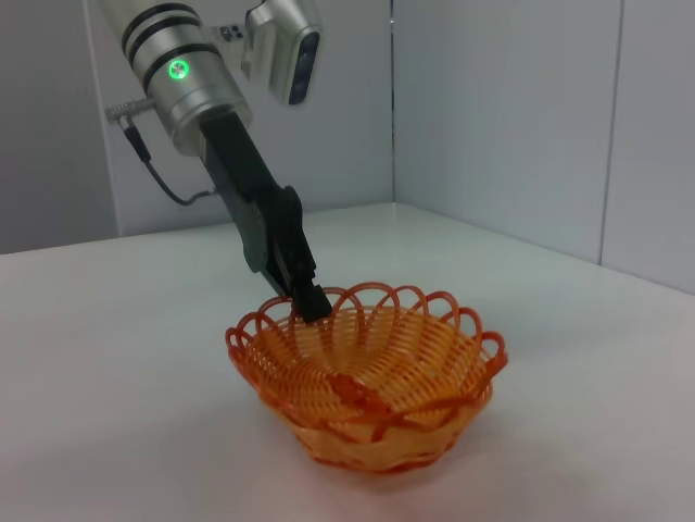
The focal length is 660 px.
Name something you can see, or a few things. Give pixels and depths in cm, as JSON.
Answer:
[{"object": "basket", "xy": [369, 386], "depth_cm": 39.1}]

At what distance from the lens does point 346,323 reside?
0.415 m

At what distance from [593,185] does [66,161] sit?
0.641 metres

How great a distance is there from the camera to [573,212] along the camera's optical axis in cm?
67.0

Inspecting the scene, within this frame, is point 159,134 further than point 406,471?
Yes

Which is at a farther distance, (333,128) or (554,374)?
(333,128)

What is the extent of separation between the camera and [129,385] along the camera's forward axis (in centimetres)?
43.4

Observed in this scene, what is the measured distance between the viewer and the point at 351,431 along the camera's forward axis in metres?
0.288

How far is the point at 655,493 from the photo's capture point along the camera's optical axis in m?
0.312

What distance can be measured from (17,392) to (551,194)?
1.719 feet

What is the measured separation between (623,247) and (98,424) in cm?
47.7

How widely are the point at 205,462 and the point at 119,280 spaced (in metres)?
0.354

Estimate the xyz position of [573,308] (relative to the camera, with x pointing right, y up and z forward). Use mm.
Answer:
(180, -38, 543)

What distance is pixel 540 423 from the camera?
374 mm

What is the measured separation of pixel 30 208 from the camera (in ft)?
3.010

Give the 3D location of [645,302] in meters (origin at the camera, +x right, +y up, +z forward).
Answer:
(0.242, -0.034, 0.552)

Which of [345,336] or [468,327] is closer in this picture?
[345,336]

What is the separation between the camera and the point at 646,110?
0.574 meters
